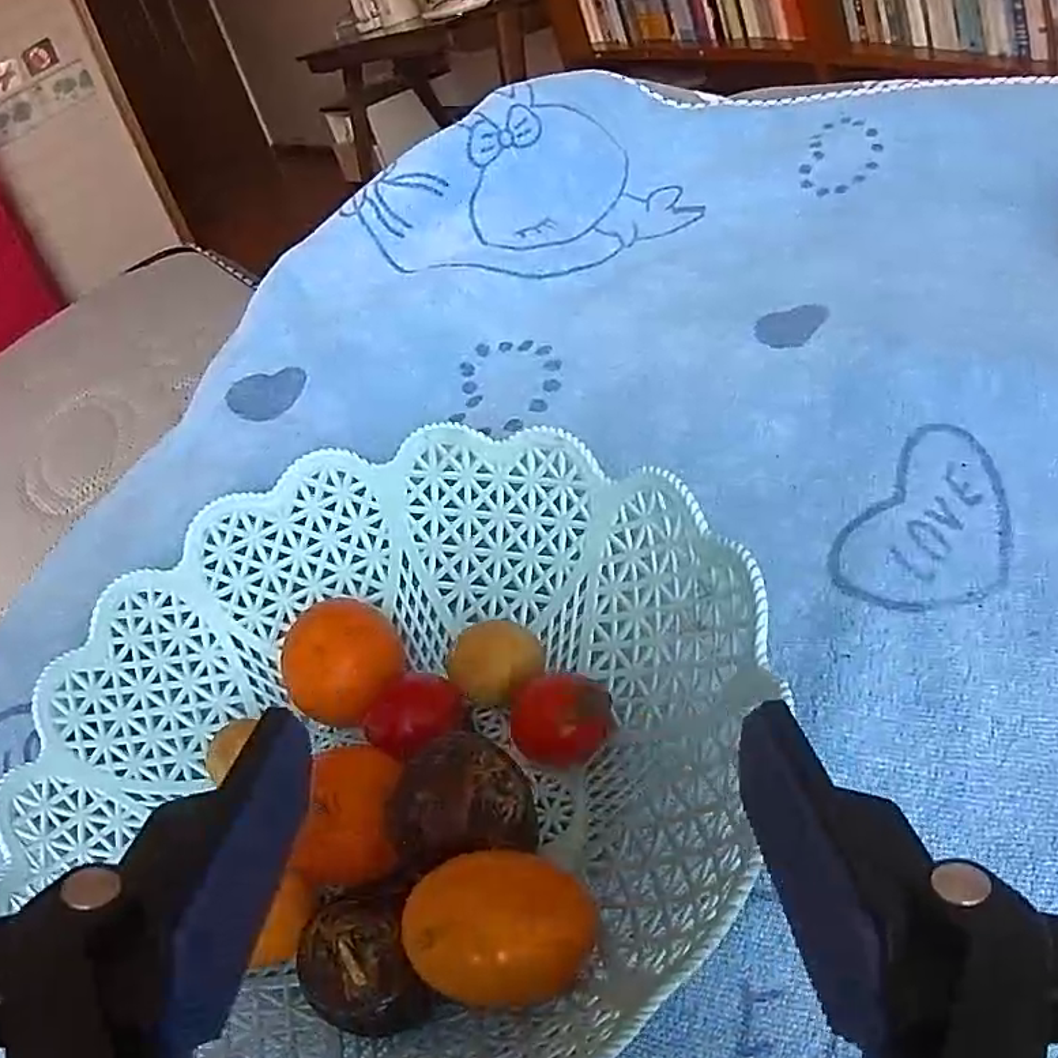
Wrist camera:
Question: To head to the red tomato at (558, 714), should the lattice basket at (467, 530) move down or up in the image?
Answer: down

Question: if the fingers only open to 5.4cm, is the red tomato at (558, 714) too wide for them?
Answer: no

